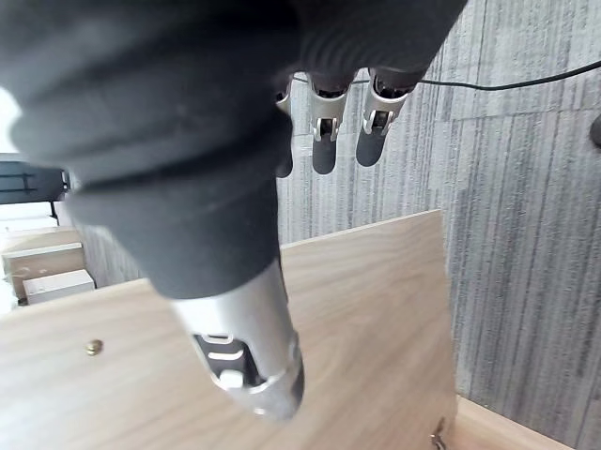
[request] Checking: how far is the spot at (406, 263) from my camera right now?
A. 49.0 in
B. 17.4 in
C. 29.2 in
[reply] B
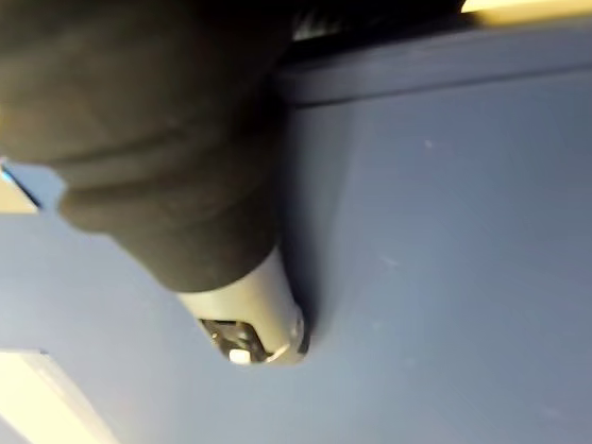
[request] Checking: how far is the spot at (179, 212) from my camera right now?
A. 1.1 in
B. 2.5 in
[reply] B
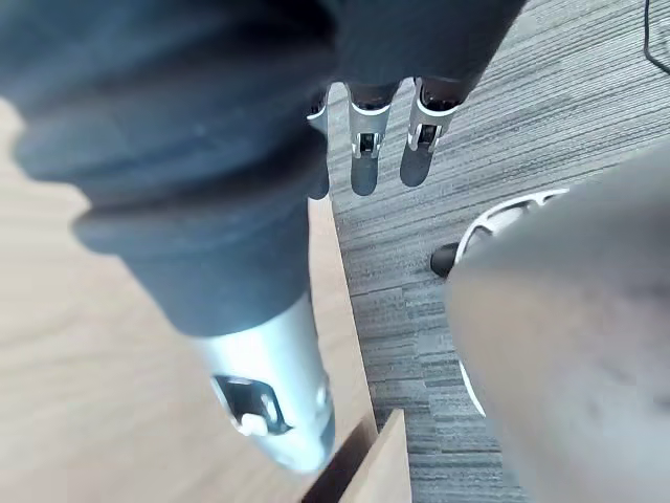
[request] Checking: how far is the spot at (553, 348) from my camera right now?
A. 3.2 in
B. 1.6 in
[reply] A
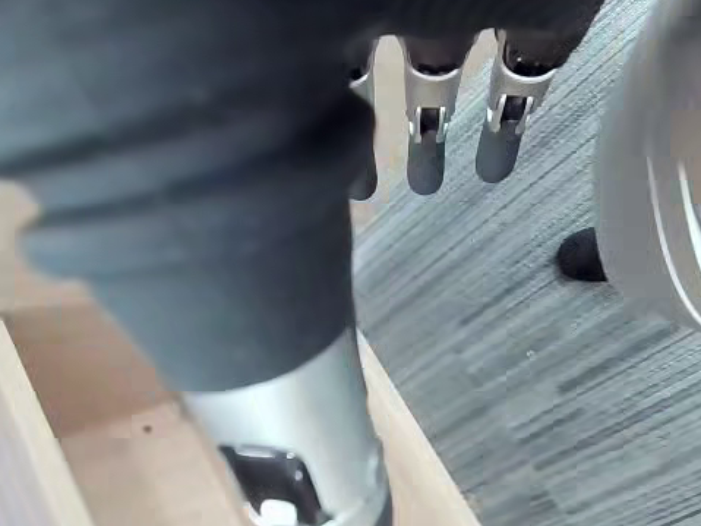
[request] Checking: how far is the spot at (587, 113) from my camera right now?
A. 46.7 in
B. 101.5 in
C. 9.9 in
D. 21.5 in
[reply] D
